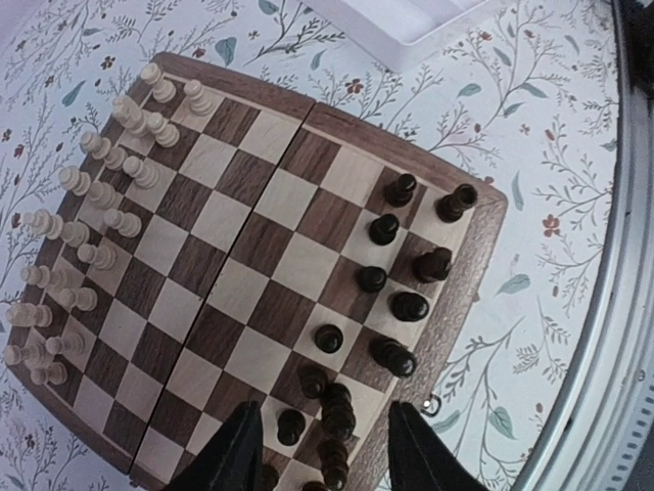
**Question:** Is the closest approach of the TCP's axis to the chequered wooden board at pixel (243, 260) within 0.02 m? Yes or no?
**Answer:** No.

**Question:** What planar move lines the claw up with the white tray at pixel (395, 41), no forward motion?
**Answer:** 0.049 m to the right, then 0.121 m up.

**Question:** Where along the depth axis is the chequered wooden board at pixel (243, 260), counting from the camera?
**Answer:** ~0.199 m.

**Question:** How far should I advance the hand so its fingertips are level with the white tray at pixel (395, 41)?
**Answer:** ~0.192 m.

